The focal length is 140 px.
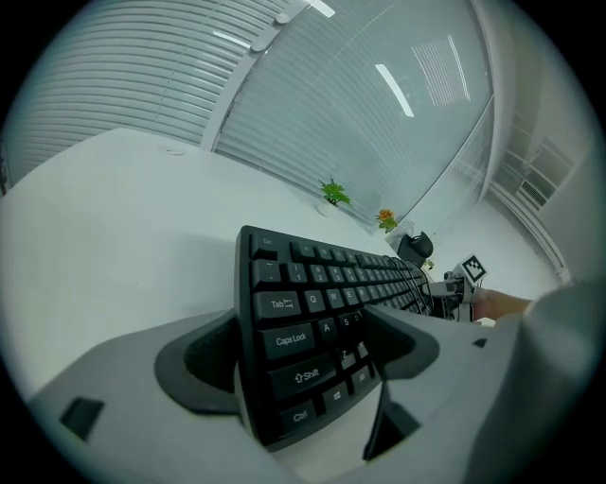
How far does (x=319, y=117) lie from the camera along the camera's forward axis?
34.7 cm

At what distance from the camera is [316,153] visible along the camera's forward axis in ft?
1.40

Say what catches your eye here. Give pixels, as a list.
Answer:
- keyboard (322,275)

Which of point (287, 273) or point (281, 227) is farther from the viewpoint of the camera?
point (281, 227)

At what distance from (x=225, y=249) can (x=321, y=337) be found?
143 mm

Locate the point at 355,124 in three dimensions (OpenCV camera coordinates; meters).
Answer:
(0.173, -0.383, 0.383)

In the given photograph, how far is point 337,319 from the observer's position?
0.313 ft

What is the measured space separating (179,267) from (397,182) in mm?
854

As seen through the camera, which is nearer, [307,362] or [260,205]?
[307,362]

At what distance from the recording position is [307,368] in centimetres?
7.3

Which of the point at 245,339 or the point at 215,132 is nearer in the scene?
the point at 245,339

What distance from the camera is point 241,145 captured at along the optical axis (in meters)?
0.34

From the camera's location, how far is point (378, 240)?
69.8 cm

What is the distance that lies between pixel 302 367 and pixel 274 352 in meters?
0.02

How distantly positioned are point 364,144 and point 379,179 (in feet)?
0.66

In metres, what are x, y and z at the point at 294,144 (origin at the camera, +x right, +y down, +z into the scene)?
(-0.026, -0.288, 0.385)

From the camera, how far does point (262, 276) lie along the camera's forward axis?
89 mm

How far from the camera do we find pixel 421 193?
755 millimetres
